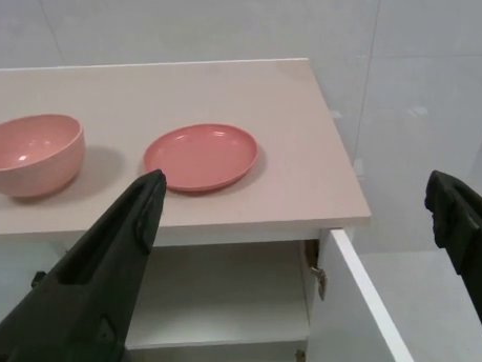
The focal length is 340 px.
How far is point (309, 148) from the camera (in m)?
0.54
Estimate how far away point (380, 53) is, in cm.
87.7
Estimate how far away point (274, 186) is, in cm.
46.6
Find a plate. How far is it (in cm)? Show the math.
Pixel: (205, 154)
Edges: (144, 157), (256, 157)
Apparent size = 256 − 144 = 112 px
True size ≈ 16.6 cm
Depth = focal length × true size / apparent size = 340 × 16.6 / 112 = 50.4 cm
